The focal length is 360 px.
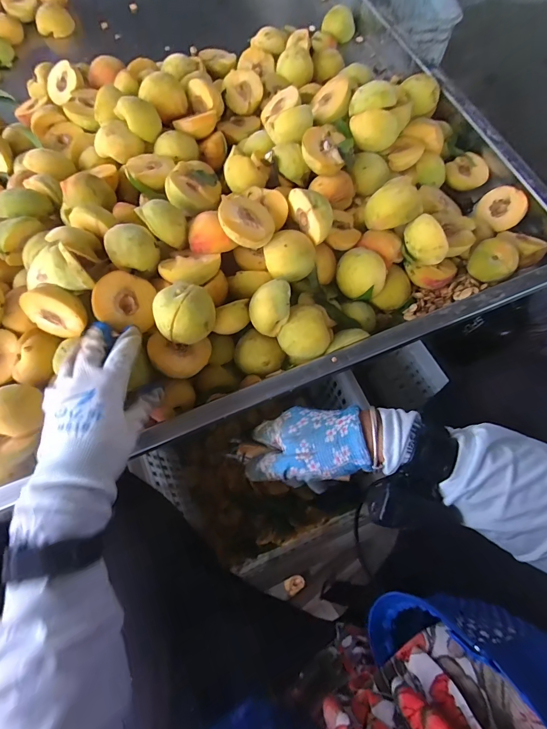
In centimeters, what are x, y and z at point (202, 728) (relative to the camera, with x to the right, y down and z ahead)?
(-6.4, 33.1, 32.9)

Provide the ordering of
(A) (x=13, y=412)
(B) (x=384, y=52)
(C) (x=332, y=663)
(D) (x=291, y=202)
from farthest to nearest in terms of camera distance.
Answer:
(B) (x=384, y=52)
(D) (x=291, y=202)
(A) (x=13, y=412)
(C) (x=332, y=663)

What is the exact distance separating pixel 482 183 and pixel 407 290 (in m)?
0.213

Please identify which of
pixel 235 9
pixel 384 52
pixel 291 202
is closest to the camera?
pixel 291 202

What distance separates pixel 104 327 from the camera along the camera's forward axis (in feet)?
1.195

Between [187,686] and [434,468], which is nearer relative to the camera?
[434,468]

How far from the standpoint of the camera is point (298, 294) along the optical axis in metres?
0.444

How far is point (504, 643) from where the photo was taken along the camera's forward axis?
209 mm

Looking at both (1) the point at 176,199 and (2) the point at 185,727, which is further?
(1) the point at 176,199

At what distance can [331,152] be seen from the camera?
0.443m

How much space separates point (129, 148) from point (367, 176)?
0.327 metres

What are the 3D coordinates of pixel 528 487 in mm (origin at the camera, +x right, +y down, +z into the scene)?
(201, 98, 286)

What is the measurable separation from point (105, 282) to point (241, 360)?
16.5 cm

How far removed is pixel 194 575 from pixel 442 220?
51.8 centimetres

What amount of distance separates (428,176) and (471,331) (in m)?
0.320

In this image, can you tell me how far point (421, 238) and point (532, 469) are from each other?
0.271 m

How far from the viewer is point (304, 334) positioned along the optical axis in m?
0.385

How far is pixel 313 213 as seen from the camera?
0.393 m

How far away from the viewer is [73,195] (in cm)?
43.4

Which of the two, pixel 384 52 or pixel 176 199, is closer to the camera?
pixel 176 199

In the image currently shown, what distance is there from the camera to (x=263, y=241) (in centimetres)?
39.0

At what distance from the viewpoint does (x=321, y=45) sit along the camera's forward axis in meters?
0.629

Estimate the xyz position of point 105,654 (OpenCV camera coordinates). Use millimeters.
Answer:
(-120, 207, 258)
